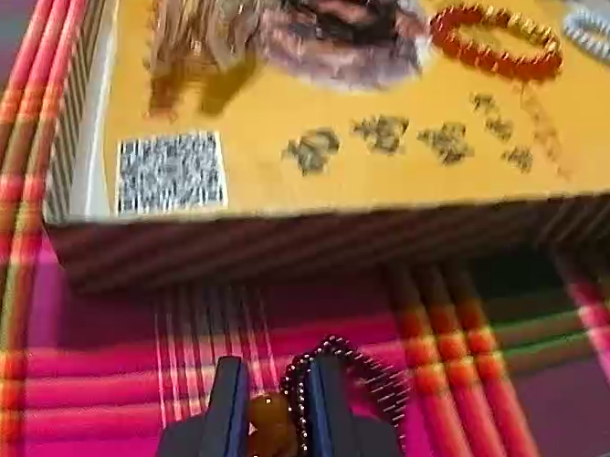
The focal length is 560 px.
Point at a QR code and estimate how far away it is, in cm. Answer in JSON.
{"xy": [174, 171], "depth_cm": 20.0}
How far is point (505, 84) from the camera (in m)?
0.254
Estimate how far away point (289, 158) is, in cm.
20.8
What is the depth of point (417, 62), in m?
0.258
